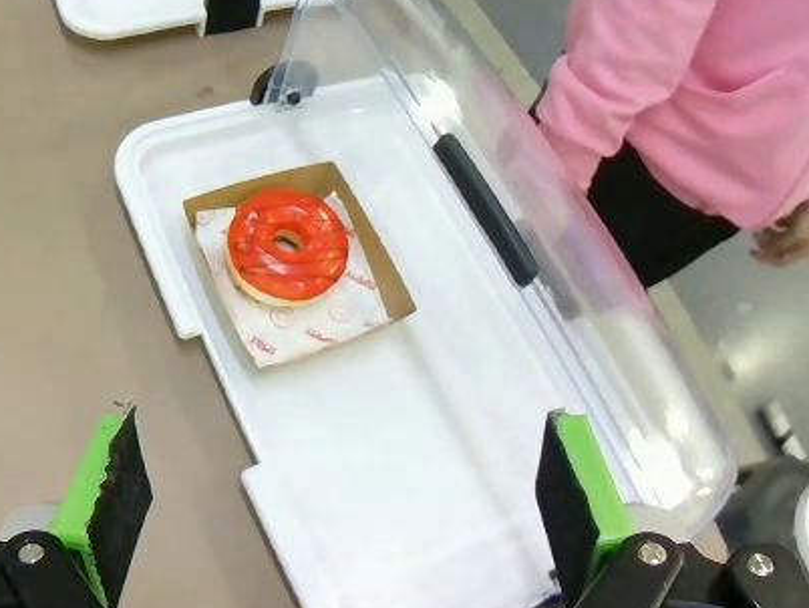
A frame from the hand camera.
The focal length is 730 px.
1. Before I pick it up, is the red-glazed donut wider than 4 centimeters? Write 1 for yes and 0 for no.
1
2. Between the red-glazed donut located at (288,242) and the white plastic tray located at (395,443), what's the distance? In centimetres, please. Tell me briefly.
roughly 16.4 centimeters
